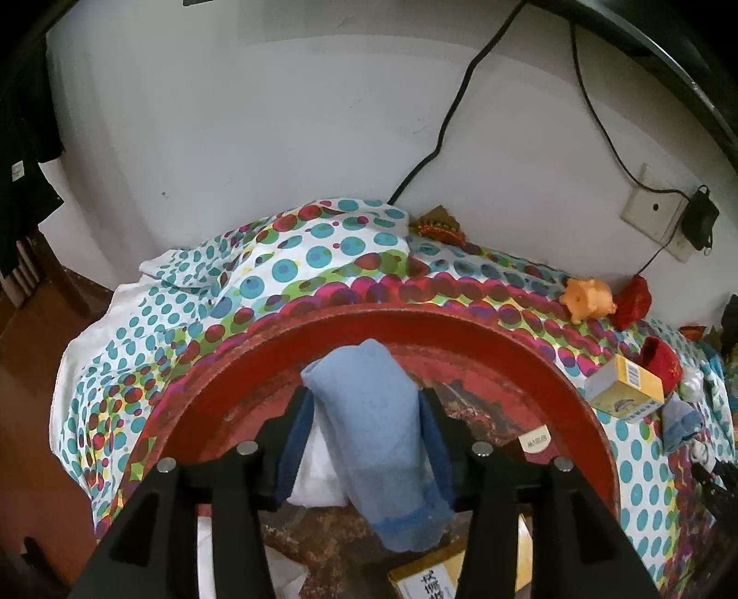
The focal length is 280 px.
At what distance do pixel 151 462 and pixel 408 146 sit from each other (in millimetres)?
373

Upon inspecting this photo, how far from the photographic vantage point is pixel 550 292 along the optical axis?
29.5cm

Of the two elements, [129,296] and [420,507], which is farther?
[129,296]

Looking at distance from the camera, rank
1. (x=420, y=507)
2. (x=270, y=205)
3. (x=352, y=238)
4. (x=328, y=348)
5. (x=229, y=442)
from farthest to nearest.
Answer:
(x=270, y=205) → (x=352, y=238) → (x=328, y=348) → (x=229, y=442) → (x=420, y=507)

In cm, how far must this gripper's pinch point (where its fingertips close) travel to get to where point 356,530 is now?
10.1

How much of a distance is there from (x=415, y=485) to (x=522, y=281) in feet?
0.94

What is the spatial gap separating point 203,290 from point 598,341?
0.58 m

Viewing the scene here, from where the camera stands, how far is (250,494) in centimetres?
5.9

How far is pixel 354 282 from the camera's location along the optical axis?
0.817ft

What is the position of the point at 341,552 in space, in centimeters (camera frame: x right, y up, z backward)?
(-1.4, -14.7, -13.2)

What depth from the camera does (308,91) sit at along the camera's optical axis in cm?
24.9

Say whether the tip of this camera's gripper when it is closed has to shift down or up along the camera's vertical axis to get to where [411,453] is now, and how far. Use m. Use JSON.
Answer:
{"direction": "down", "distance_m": 0.021}

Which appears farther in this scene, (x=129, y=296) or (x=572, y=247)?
(x=129, y=296)

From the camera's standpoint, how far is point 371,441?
0.11 m

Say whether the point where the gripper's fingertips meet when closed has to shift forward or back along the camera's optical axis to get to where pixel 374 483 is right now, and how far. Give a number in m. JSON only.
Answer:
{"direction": "back", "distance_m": 0.025}

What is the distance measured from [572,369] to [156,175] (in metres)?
0.72

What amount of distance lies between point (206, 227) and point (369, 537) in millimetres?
542

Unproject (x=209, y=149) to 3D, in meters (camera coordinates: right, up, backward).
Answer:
(-0.239, 0.262, -0.335)

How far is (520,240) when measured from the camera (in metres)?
0.32

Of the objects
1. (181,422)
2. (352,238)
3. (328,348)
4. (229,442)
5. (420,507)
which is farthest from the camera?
(352,238)

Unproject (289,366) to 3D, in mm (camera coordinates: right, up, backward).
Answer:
(-56, -37, -209)

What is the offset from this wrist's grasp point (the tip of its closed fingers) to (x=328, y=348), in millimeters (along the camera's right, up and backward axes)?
(-27, 11, -88)

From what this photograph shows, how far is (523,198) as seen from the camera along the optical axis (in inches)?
10.92

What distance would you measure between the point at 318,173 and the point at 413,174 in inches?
4.93

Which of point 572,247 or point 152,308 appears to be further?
point 152,308

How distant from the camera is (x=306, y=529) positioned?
0.14 metres

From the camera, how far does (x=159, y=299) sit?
433mm
